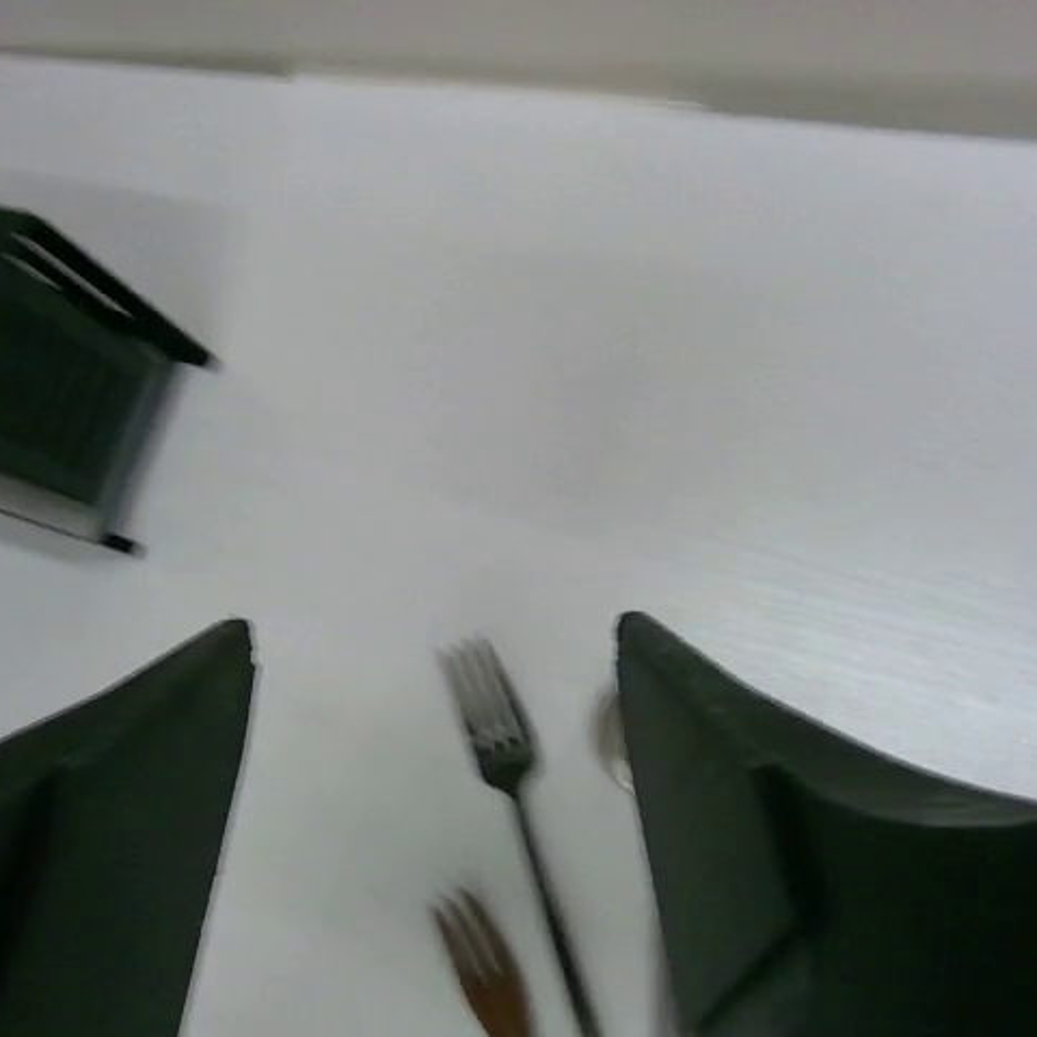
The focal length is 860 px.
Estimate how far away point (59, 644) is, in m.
0.413
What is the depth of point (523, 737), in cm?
34.0
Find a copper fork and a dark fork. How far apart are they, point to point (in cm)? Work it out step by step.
Copper fork: at (476, 949), depth: about 32.7 cm
Dark fork: at (482, 690), depth: about 35.1 cm
Offset across the image: about 9.6 cm
Depth offset = 35.1 - 32.7 = 2.4 cm
Straight-line distance = sqrt(offset across the image^2 + depth offset^2) = sqrt(9.6^2 + 2.4^2) = 9.9 cm
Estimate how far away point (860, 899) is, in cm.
5.7
